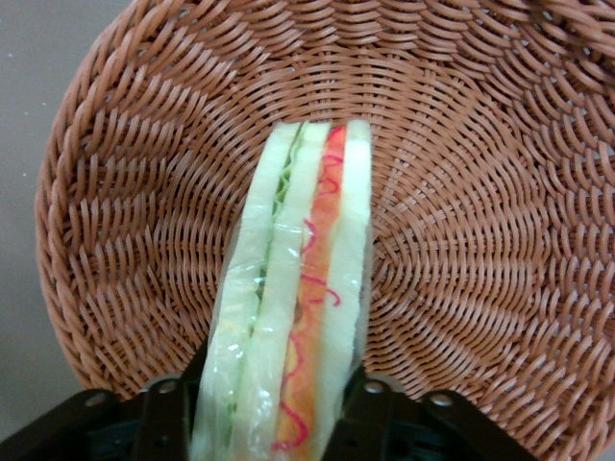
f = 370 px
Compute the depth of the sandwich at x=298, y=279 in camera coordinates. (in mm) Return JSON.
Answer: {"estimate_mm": 128}
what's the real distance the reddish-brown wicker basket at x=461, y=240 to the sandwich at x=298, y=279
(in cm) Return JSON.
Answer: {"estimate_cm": 11.7}
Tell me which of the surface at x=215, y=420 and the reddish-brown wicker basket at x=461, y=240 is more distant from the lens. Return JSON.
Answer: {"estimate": "reddish-brown wicker basket at x=461, y=240"}
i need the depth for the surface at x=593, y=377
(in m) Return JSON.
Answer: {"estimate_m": 0.180}
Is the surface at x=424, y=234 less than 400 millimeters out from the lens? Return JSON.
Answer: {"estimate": true}
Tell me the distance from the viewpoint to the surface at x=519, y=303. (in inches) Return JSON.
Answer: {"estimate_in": 8.2}
